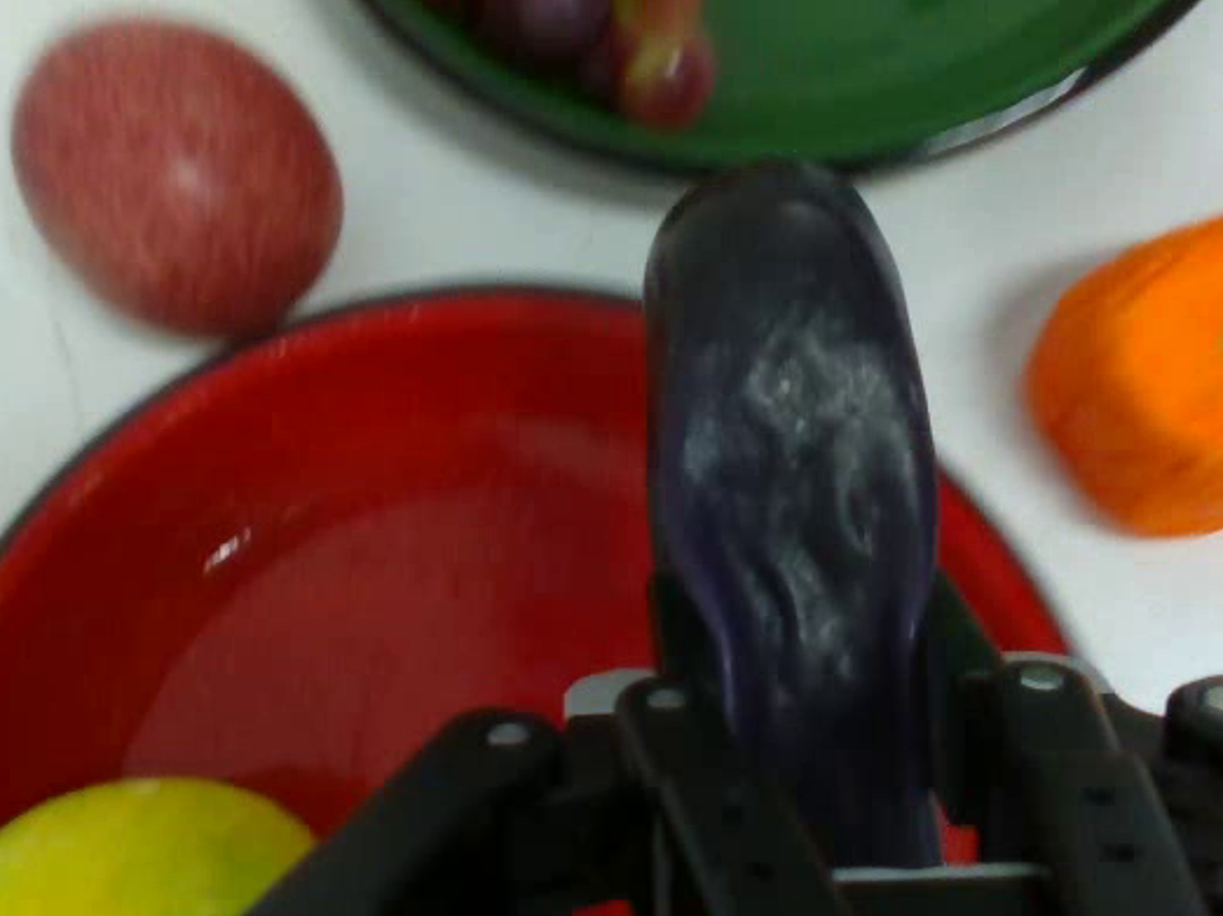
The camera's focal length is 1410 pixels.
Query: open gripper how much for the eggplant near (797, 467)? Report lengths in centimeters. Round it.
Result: 4 cm
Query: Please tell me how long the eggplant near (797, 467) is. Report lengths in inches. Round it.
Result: 3 in
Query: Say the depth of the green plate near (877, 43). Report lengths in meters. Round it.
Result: 0.31 m
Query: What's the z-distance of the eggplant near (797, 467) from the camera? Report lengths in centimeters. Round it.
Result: 18 cm
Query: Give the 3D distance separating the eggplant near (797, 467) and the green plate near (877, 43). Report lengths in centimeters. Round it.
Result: 16 cm
